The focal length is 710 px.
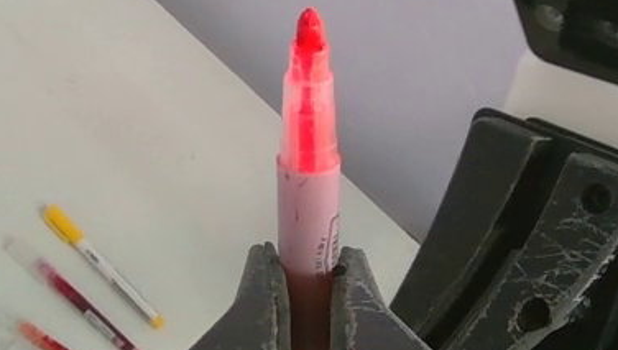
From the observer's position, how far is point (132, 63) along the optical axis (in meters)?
0.813

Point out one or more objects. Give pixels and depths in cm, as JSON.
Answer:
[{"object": "pink-barrelled stick pen", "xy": [309, 170], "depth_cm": 11.4}]

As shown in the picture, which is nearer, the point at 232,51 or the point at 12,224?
the point at 12,224

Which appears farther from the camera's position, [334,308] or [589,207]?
[589,207]

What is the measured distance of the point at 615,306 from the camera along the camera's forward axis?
17.6 cm

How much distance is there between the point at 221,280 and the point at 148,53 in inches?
12.66

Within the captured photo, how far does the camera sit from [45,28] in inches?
30.61

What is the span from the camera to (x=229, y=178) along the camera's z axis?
0.764m

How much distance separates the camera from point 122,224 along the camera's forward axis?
64.7 centimetres

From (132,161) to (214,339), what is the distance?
0.636 meters

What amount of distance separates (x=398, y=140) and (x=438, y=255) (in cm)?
70.9

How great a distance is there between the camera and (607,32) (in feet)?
0.579

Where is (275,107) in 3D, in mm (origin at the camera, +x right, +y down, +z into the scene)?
(-44, -89, 941)

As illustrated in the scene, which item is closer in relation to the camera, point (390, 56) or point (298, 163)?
point (298, 163)

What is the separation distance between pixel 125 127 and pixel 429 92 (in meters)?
0.358

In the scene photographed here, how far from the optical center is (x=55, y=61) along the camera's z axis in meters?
0.750

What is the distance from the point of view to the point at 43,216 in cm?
60.9

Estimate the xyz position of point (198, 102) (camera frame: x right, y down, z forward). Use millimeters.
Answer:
(-128, -84, 824)
